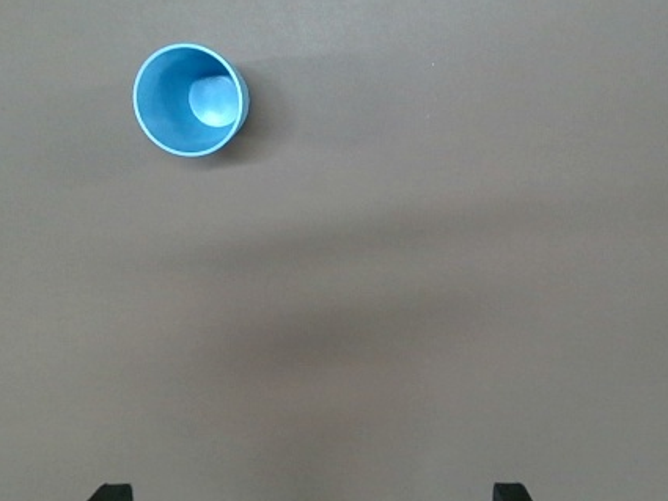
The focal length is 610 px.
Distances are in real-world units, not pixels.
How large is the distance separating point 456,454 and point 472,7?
442 millimetres

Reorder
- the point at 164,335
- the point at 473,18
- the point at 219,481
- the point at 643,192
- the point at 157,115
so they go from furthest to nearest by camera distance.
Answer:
the point at 219,481 > the point at 164,335 > the point at 643,192 > the point at 473,18 > the point at 157,115

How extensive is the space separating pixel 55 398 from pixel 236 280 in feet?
0.759

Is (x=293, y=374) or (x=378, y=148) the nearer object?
(x=378, y=148)

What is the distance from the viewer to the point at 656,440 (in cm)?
62.9

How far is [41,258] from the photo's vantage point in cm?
58.8

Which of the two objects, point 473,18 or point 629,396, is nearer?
point 473,18

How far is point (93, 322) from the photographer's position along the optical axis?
60.5 centimetres

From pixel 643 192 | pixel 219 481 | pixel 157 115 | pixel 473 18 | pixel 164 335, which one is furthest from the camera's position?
pixel 219 481

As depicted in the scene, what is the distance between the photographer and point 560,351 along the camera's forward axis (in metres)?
0.604

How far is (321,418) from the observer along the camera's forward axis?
630mm

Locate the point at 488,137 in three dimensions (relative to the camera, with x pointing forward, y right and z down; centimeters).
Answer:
(54.9, 13.9, -10.2)

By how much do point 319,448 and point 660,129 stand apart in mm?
457

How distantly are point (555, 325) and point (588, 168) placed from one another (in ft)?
0.515

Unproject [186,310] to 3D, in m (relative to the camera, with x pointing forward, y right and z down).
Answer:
(0.600, -0.144, 0.059)

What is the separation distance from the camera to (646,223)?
0.567m

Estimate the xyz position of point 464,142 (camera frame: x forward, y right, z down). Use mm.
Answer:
(551, 118, -98)

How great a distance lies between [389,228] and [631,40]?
26.8 cm

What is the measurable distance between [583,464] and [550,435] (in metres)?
0.053

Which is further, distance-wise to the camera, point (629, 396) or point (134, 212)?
point (629, 396)

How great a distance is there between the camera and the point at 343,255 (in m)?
0.582

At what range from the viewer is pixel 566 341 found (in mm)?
601

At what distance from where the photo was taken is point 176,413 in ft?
2.072
